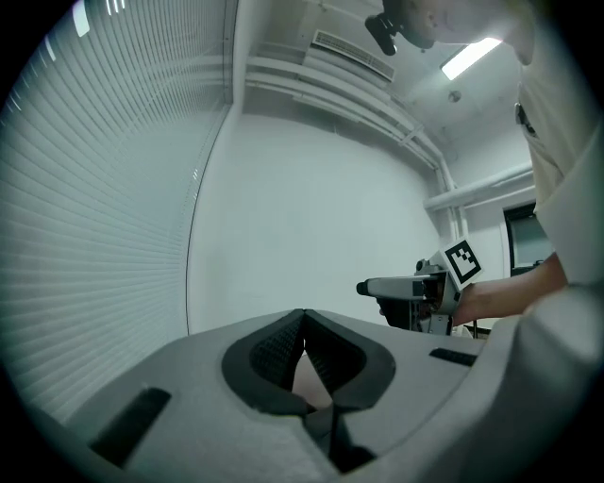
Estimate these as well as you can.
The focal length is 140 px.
Q: camera to the point at 263,301 distance pls
A: approximately 97.6 centimeters
Q: Tell me the distance from the viewpoint to the point at 290,298.
A: approximately 103.6 centimeters
Q: What's the z-distance of the point at 290,126 from the camera?
A: approximately 127.3 centimeters
Q: From this vantage point, how far off is the point at 342,231?
A: approximately 125.1 centimeters
